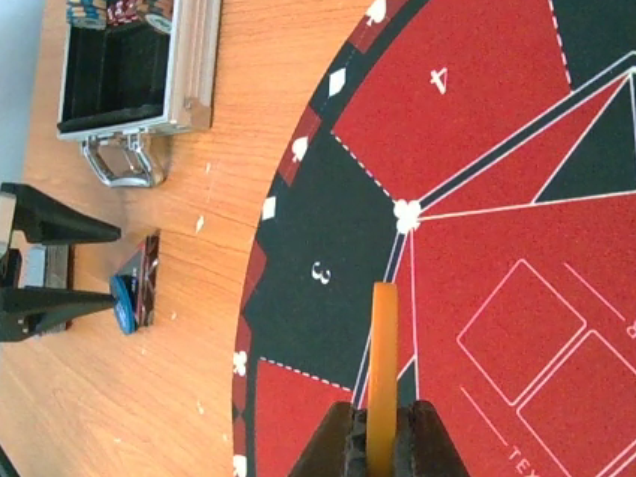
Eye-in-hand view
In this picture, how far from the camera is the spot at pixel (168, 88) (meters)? Looks like 0.381 meters.
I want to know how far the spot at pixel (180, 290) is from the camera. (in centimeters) Somewhere near 42.2 centimeters.
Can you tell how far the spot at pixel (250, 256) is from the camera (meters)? I'd estimate 0.356 meters.
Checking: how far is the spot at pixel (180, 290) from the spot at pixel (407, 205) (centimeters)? Just about 21.5 centimeters.
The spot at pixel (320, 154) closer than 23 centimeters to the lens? No.
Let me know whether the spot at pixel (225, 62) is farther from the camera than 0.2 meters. Yes.
